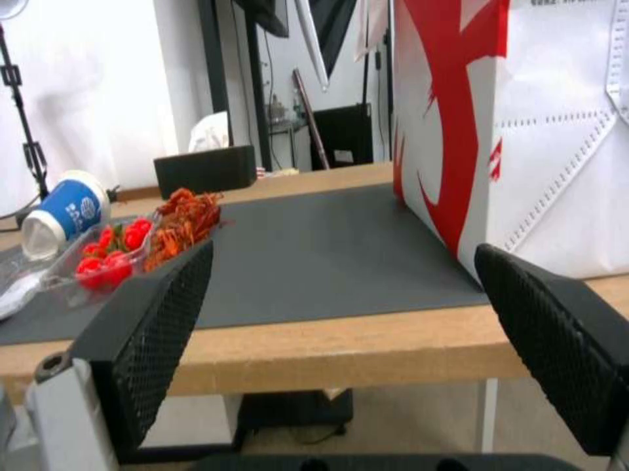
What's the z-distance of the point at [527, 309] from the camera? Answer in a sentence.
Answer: The distance from the camera to the point at [527, 309] is 3.6 inches.
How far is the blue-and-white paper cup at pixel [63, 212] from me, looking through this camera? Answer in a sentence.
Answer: Seen from the camera, the blue-and-white paper cup at pixel [63, 212] lies at a depth of 19.3 inches.
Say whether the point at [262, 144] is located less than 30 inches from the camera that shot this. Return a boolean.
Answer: False
